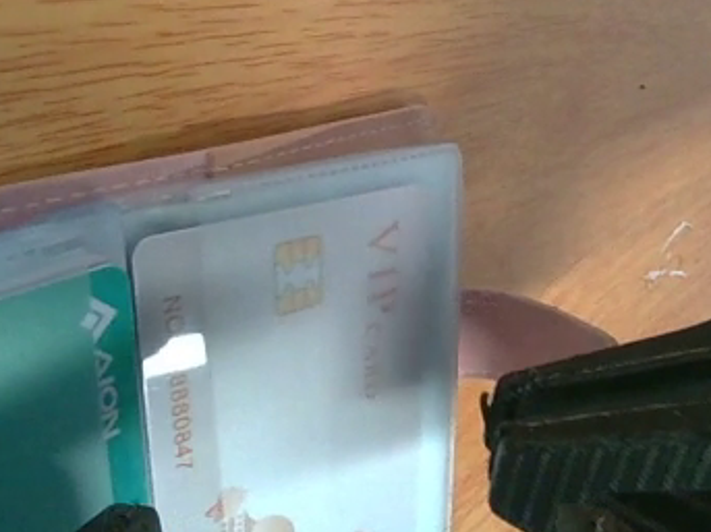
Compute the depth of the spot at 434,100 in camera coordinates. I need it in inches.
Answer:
about 6.3 in
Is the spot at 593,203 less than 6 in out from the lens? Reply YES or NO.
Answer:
NO
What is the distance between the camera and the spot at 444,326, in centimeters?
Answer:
about 14.6 cm
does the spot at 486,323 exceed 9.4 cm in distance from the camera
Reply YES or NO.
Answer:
YES
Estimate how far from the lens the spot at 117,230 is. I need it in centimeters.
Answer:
about 9.8 cm
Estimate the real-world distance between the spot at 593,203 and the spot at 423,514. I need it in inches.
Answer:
about 4.5 in
